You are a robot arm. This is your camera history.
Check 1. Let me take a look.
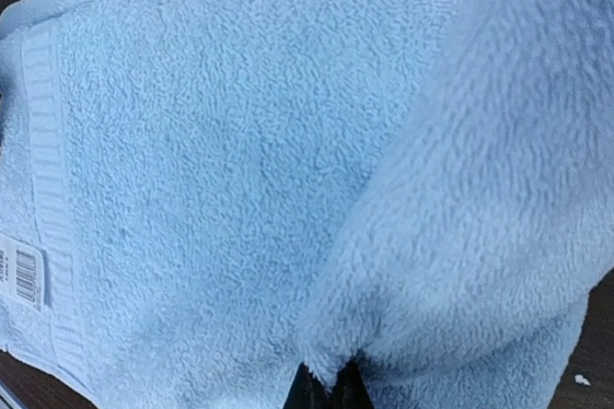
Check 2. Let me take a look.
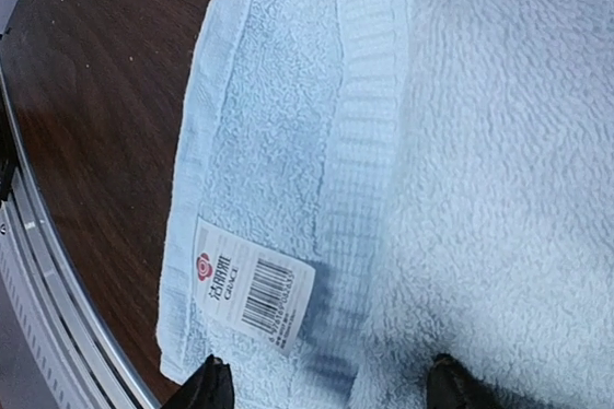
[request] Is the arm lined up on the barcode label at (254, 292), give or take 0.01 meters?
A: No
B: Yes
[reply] A
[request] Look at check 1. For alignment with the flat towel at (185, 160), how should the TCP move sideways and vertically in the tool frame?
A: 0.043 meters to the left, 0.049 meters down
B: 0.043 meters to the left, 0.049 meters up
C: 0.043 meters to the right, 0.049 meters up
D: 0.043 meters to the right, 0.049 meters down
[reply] B
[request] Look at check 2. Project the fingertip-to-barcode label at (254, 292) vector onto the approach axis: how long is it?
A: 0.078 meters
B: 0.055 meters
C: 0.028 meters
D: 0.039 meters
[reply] C
